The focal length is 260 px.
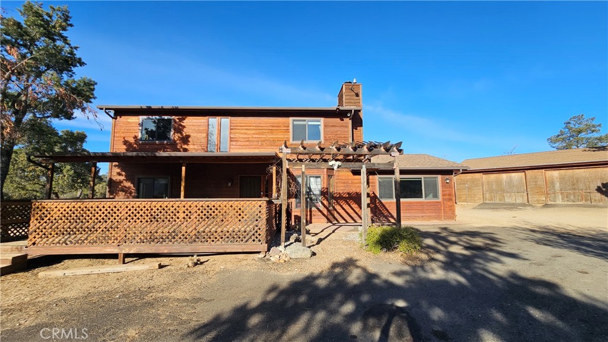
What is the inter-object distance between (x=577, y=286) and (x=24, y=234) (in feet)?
45.7

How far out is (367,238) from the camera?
24.5ft

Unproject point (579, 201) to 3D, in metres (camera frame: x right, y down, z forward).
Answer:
(18.64, 2.07, 17.59)

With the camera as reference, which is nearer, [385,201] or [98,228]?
[98,228]

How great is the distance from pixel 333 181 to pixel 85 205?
905 centimetres

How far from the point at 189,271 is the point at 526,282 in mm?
6945

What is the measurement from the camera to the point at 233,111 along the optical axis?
482 inches

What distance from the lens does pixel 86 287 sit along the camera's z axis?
5098 millimetres

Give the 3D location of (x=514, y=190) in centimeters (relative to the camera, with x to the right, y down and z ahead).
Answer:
(1689, 155, 2084)

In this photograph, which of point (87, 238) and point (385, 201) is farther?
point (385, 201)

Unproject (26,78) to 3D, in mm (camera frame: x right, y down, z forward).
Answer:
(-7622, -2552, 7133)

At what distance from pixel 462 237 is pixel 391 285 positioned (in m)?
5.63

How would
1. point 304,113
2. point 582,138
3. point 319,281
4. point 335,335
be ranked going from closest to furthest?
point 335,335, point 319,281, point 304,113, point 582,138

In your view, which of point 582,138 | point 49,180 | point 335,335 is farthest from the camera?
point 582,138

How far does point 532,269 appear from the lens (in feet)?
18.4

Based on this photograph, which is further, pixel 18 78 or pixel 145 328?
pixel 18 78

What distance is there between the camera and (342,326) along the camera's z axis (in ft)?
11.5

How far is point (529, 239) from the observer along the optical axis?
866cm

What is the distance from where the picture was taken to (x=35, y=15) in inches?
516

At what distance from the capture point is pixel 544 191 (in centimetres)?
1911

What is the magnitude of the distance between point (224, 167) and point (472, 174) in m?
22.4

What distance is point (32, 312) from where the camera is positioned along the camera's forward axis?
4078 mm

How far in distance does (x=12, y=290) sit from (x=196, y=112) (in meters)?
8.80
